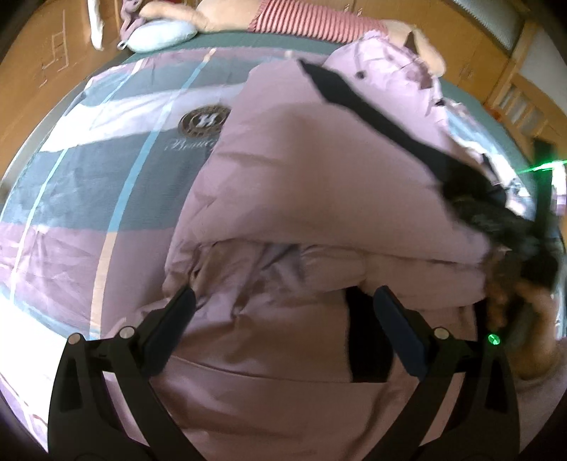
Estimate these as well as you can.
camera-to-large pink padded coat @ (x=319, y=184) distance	129 millimeters
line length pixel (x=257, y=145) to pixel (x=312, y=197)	54 millimeters
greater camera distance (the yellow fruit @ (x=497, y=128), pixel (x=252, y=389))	Yellow fruit not found
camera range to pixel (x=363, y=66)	275 millimeters
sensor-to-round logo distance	258 millimeters
